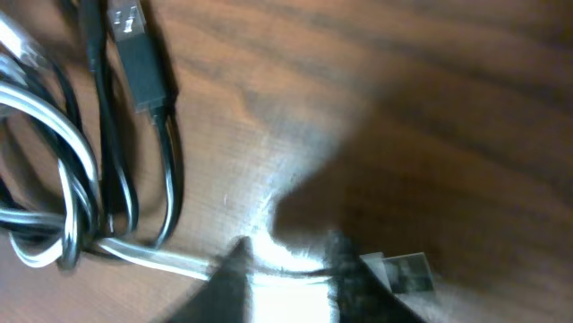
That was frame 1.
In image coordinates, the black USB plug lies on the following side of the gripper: left.
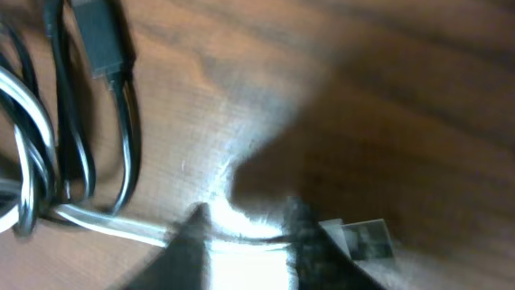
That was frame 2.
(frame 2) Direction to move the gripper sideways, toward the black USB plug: left.
